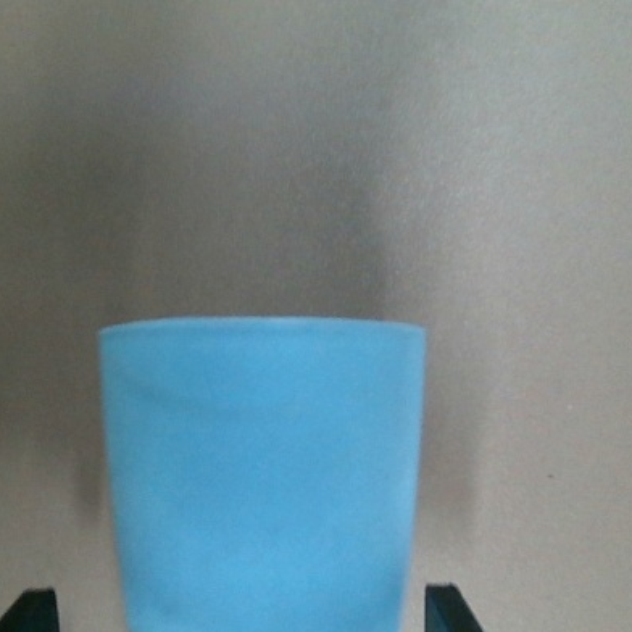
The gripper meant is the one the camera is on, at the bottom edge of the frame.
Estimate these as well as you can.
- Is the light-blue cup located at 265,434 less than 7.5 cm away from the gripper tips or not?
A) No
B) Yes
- B) Yes
